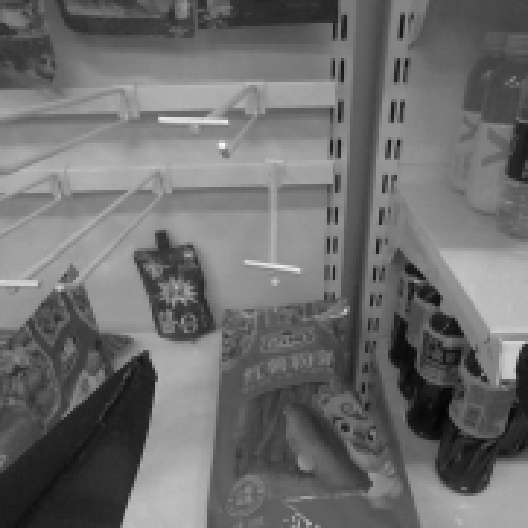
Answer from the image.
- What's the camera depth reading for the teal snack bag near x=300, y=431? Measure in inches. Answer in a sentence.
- Relative to the camera, the teal snack bag near x=300, y=431 sits at a depth of 18.8 inches.
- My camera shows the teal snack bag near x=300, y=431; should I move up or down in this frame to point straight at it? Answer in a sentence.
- For the fingers to point right at the teal snack bag near x=300, y=431, the wrist-cam view says move down.
